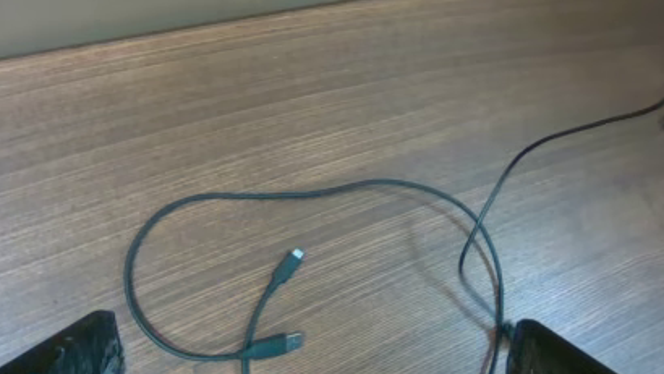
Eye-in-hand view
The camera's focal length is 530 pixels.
The small plug at pixel (x=279, y=344): how do the jaws need to move on all three axes to get there? -> To bring the fingertips to the small plug at pixel (x=279, y=344), the gripper must move 0.030 m left, 0.218 m down and 0.212 m forward.
